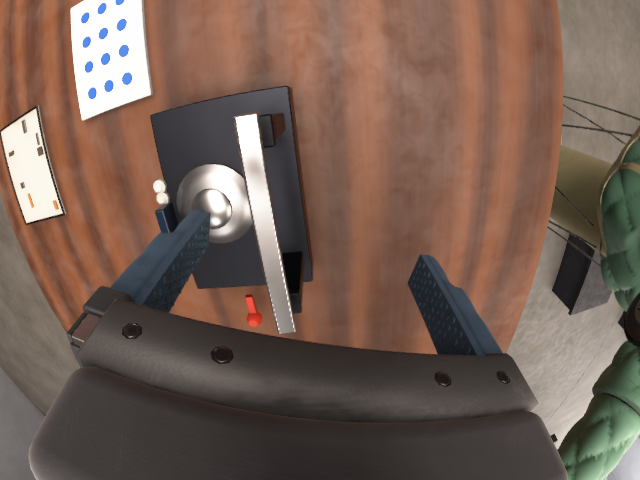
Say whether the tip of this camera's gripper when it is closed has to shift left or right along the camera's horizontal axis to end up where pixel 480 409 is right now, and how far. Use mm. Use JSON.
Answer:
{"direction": "right", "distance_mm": 39}

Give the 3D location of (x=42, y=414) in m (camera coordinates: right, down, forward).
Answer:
(-4.499, 2.829, 2.704)

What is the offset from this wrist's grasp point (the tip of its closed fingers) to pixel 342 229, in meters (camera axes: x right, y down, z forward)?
(0.031, -0.018, 0.219)

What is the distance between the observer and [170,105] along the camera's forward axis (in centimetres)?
29.4

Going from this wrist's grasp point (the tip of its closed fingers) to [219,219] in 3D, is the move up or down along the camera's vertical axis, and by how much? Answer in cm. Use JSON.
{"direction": "up", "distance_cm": 2.6}

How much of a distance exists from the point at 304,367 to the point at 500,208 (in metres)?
0.40

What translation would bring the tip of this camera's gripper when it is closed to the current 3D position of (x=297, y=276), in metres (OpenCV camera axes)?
(-0.019, 0.030, 0.134)

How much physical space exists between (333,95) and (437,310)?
25.9 cm

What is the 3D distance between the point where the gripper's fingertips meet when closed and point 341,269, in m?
0.25

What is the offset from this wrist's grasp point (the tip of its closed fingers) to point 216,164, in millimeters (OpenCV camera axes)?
(-101, -81, 128)

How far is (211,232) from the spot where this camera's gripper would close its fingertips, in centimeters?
19.1

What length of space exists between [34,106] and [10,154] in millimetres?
107

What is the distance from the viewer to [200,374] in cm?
5.0

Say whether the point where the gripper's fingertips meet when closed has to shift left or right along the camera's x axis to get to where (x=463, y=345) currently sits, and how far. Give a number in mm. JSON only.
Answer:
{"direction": "right", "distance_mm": 57}

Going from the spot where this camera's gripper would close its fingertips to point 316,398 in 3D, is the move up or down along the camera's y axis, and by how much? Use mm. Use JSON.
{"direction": "down", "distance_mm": 25}

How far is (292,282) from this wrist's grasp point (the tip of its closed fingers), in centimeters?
13.2

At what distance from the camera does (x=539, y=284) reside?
149.3 cm

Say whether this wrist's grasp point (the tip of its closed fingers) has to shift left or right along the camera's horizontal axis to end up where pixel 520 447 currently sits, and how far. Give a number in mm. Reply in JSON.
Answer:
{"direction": "right", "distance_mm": 46}

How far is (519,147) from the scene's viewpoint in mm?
319

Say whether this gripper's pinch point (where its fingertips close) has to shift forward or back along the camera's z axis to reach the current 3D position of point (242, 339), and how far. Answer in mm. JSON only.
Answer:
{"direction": "back", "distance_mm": 92}
